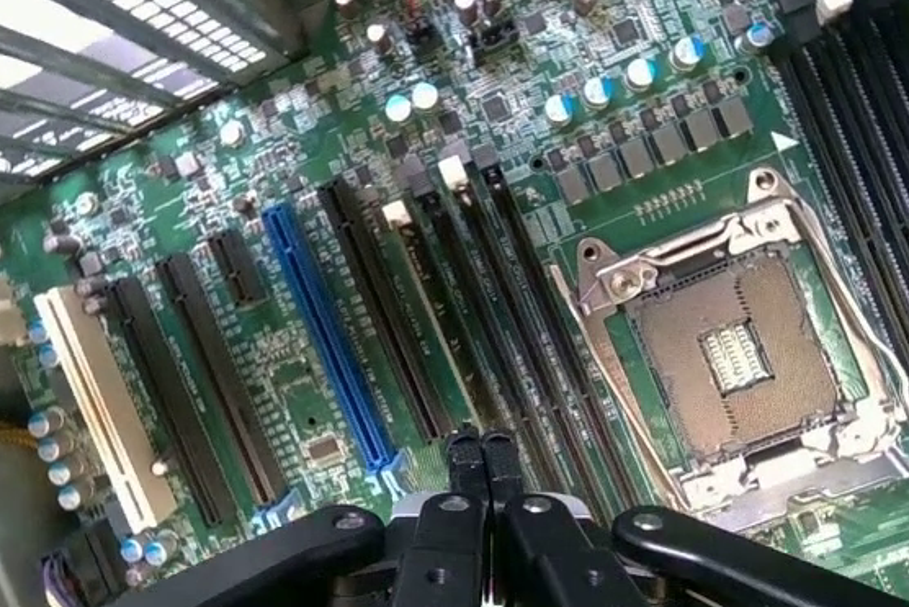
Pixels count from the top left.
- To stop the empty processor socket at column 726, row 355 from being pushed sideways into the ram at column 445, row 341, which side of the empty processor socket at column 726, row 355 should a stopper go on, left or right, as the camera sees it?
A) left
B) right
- A) left
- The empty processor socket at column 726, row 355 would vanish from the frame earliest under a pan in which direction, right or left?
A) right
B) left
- B) left
